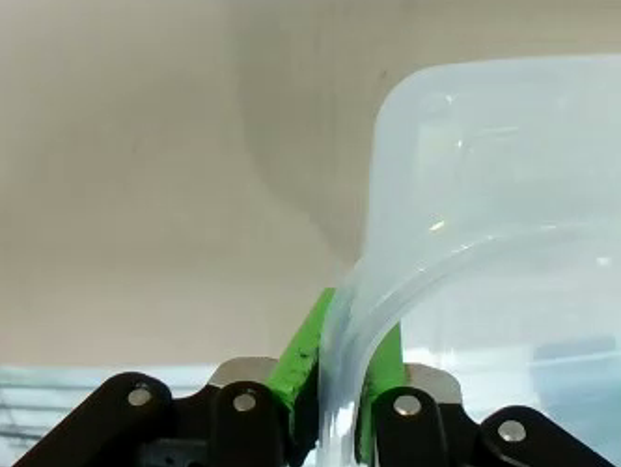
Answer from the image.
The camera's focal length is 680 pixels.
depth of the point at (x=360, y=23): 239 mm
depth of the point at (x=105, y=284): 310 mm
the point at (x=295, y=234) range from camera: 295 mm
distance camera to the point at (x=51, y=316): 322 mm
the point at (x=245, y=299) depth: 317 mm
depth at the point at (x=202, y=367): 344 mm
the point at (x=114, y=258) depth value: 302 mm
the point at (x=360, y=23) to the point at (x=202, y=367) dist: 195 mm
